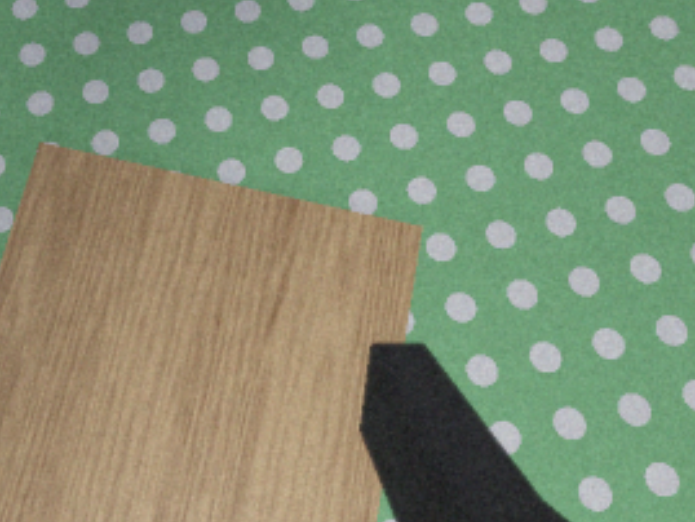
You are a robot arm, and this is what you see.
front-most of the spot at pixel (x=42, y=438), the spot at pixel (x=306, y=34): spot at pixel (x=42, y=438)
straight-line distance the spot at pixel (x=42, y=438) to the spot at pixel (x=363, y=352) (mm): 168
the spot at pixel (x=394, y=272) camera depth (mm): 368
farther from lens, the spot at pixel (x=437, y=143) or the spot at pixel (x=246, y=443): spot at pixel (x=437, y=143)
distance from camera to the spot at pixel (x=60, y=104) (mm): 351
